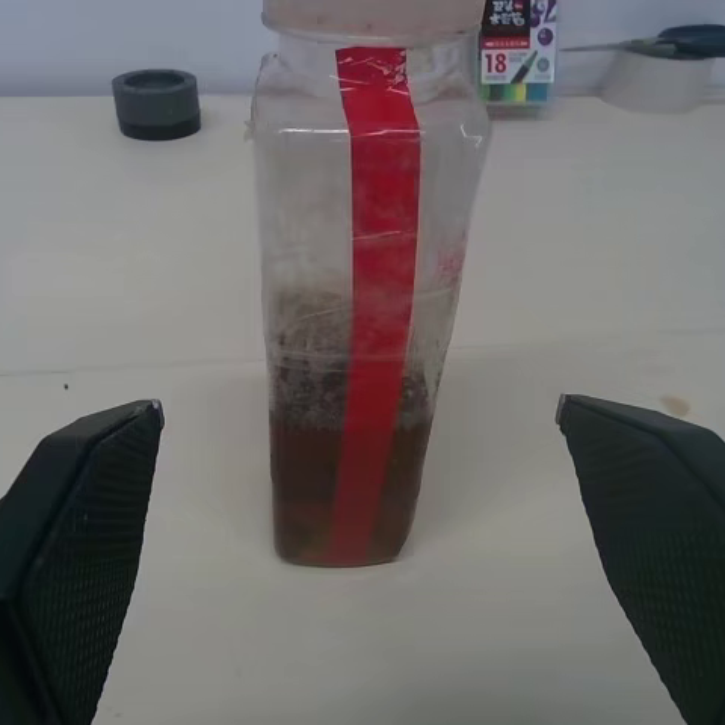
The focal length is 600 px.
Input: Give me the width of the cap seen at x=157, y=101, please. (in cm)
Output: 6.2 centimetres
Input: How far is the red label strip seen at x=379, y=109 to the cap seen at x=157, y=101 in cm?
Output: 37.7 centimetres
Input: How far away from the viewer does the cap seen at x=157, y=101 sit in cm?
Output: 43.2 centimetres
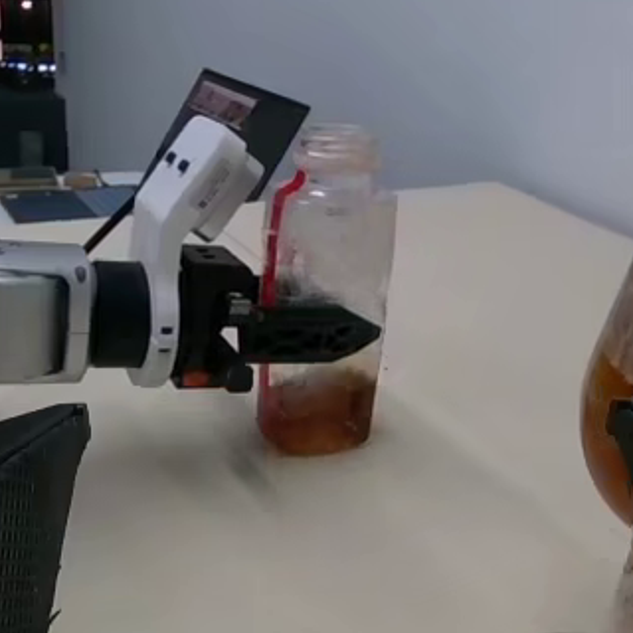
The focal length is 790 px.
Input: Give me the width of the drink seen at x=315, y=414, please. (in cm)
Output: 5.6 centimetres
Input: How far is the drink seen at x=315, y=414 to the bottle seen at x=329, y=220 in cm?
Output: 9.7 centimetres
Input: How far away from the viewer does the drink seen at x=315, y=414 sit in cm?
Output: 37.8 centimetres
